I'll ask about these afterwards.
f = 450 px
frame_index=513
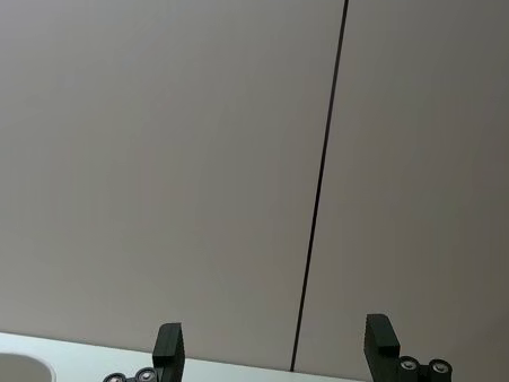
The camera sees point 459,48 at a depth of 45.9 cm.
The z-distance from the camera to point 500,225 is 48.8 cm.
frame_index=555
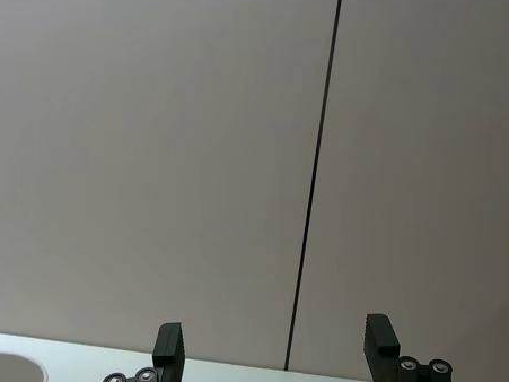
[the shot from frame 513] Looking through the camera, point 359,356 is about 53.0 cm away.
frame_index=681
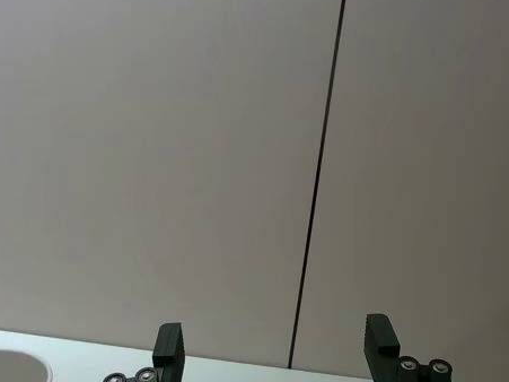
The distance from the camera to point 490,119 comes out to 46.9 cm.
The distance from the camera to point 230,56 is 47.9 cm.
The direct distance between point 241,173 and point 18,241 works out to 28.3 cm.
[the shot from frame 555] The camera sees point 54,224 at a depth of 52.6 cm.
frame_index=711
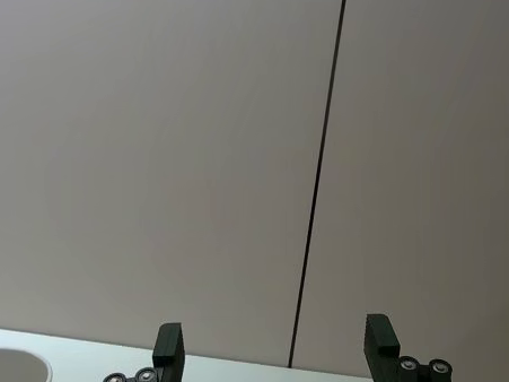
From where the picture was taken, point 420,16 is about 45.7 cm away.
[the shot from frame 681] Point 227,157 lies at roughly 50.0 cm from the camera.
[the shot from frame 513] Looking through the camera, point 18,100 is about 50.2 cm away.
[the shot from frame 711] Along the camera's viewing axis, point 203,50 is 48.0 cm out.
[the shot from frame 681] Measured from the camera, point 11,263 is 54.1 cm away.
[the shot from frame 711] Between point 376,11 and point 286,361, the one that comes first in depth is point 376,11.
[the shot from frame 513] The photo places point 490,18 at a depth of 45.2 cm.
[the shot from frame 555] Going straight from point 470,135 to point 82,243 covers 45.8 cm.
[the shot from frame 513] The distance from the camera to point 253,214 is 50.9 cm.
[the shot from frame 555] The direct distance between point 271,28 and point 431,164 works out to 22.6 cm.
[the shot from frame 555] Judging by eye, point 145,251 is 52.5 cm from the camera.
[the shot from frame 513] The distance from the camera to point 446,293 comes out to 50.8 cm.
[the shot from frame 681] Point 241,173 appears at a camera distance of 50.2 cm.
